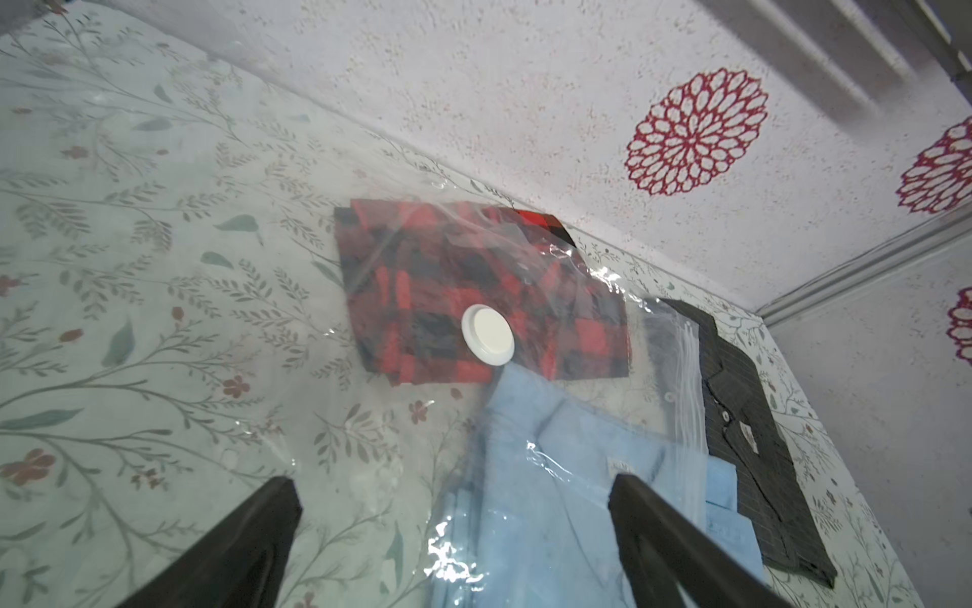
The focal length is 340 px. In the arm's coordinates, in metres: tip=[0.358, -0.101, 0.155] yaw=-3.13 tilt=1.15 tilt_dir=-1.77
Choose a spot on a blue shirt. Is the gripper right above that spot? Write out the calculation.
Blue shirt: pixel (553, 499)
Where the gripper would land: (358, 532)
Gap right in the image ≈ 0.147 m
Gap up in the image ≈ 0.023 m
Image right, in the arm's axes = (cos(yaw), sin(yaw)) = (cos(-3.13), sin(-3.13)) = (-1.000, -0.012)
Image up, in the arm's axes = (-sin(yaw), cos(yaw)) = (0.012, -1.000)
Move = gap right * image right + gap up * image up = 0.147 * (-1.000, -0.012) + 0.023 * (0.012, -1.000) = (-0.147, -0.025) m
New position = tip + move = (0.358, -0.101) + (-0.147, -0.025) = (0.211, -0.126) m
Distance to move = sqrt((-0.147)^2 + (-0.025)^2) = 0.149 m
Lined up (within 0.02 m)? 0.149 >= 0.02, so no
